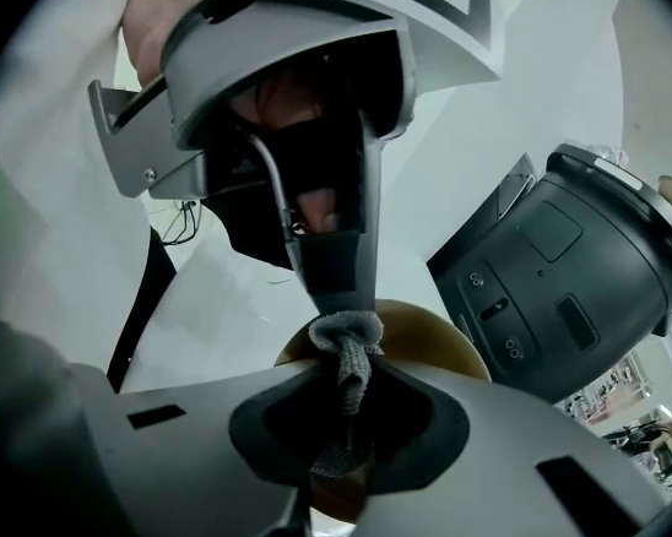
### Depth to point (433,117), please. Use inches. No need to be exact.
10

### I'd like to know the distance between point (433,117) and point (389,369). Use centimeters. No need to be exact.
41

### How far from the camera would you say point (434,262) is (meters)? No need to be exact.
0.68

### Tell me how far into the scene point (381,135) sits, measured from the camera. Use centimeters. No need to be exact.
5

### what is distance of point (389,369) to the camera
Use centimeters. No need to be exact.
7

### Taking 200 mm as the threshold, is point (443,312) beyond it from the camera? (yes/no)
yes

